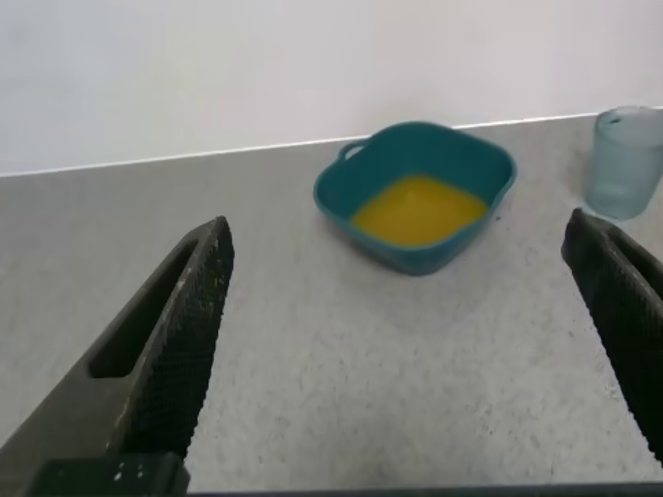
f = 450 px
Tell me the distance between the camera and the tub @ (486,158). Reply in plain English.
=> Its depth is about 552 mm.
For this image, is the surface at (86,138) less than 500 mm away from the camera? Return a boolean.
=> false
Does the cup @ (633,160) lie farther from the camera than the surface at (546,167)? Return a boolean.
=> false
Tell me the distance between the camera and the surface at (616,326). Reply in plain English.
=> Maybe 93 mm.
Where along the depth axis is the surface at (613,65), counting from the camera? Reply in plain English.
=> Estimated at 608 mm.
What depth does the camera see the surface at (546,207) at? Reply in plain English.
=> 553 mm from the camera.
